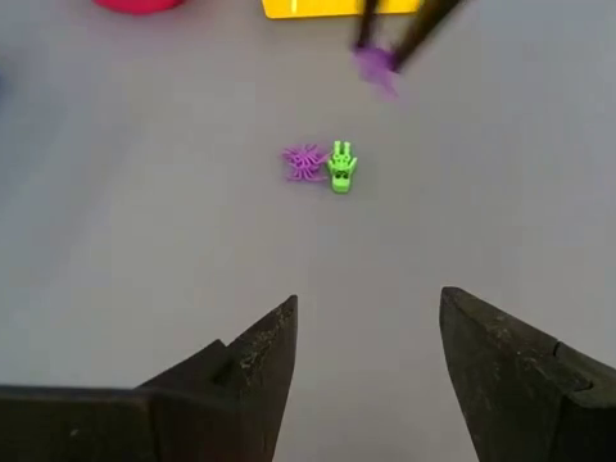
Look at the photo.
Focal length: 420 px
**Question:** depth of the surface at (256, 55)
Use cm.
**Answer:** roughly 31.0cm

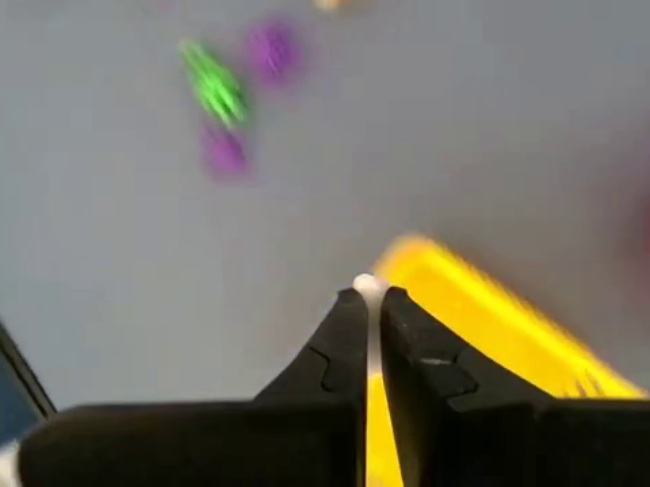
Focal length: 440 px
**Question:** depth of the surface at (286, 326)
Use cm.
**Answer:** roughly 23.8cm

